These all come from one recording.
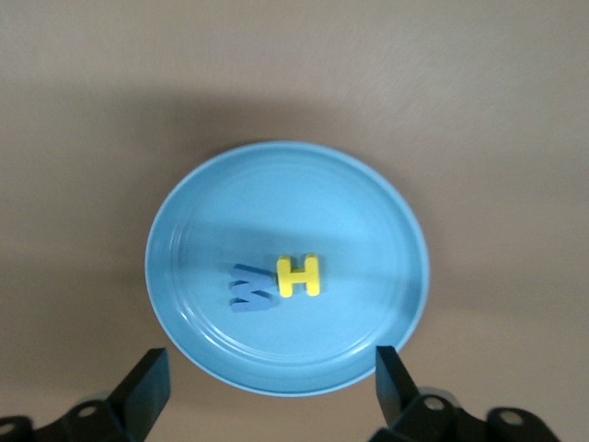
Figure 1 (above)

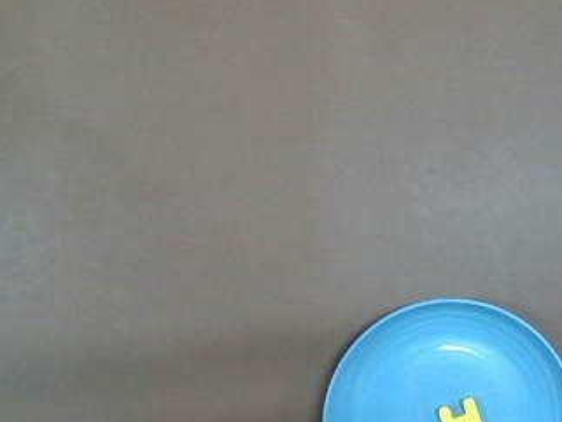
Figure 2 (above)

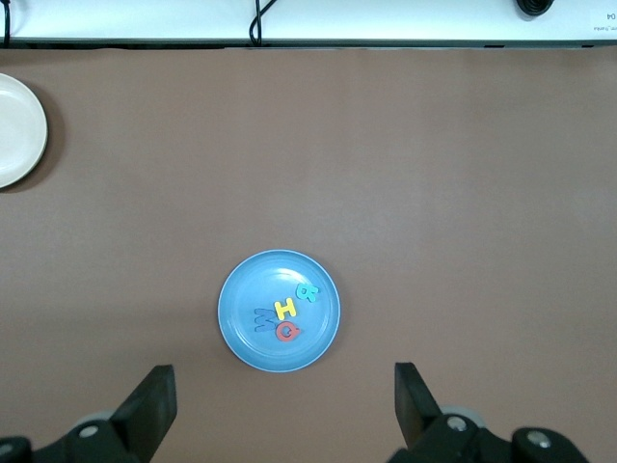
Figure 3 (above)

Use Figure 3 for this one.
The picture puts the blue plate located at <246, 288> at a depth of 0.621 metres.
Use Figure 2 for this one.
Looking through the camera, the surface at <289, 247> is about 0.547 metres away.
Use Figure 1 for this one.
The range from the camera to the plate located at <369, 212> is 0.247 metres.
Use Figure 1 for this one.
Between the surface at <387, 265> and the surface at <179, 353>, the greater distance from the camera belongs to the surface at <179, 353>.
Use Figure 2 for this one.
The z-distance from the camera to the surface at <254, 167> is 0.557 metres.
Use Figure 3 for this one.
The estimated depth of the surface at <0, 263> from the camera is 0.616 metres.
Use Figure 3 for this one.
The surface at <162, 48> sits 0.661 metres from the camera.
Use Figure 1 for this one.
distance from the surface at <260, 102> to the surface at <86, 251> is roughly 0.178 metres
